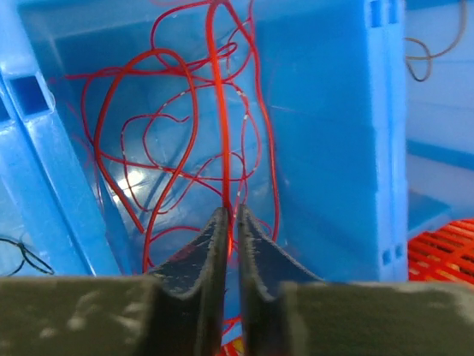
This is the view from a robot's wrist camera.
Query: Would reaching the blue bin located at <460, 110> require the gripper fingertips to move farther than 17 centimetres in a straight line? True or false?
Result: True.
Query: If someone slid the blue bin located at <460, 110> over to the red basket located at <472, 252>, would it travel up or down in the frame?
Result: Down.
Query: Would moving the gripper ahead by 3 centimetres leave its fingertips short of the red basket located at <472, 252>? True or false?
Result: True.
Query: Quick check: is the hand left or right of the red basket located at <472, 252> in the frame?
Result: Left.
